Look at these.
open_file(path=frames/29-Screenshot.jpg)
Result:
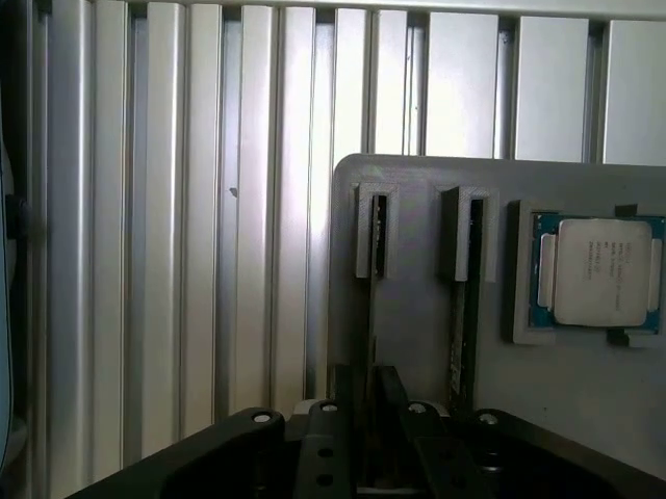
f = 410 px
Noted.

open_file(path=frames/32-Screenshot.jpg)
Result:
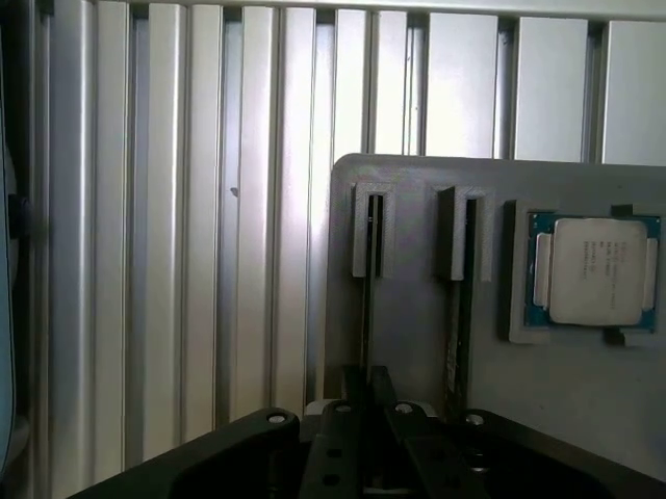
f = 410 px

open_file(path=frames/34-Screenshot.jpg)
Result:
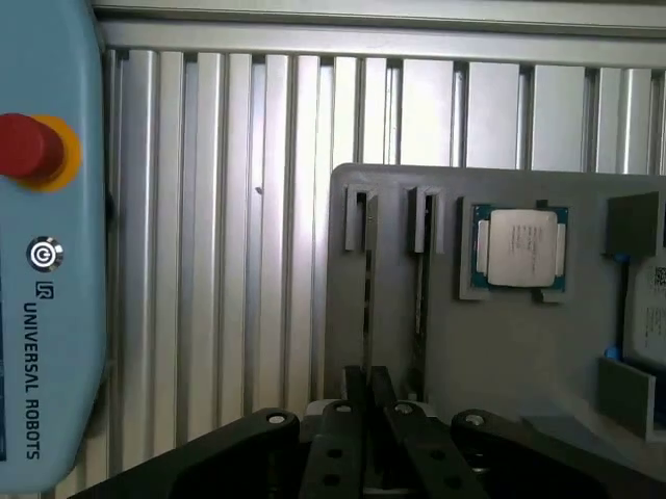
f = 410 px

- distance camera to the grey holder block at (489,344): 23.7 centimeters
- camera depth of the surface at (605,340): 23.9 centimeters
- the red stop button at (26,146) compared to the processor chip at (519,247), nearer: The red stop button
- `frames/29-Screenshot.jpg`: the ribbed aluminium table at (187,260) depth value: 17.7 centimeters
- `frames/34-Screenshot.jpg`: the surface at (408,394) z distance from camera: 23.2 centimeters
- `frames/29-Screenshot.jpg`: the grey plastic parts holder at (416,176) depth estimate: 17.0 centimeters
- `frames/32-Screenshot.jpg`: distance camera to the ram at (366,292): 16.3 centimeters
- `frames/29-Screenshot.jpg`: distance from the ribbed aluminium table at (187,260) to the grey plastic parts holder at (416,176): 10.4 centimeters
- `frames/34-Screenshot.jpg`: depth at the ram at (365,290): 23.7 centimeters
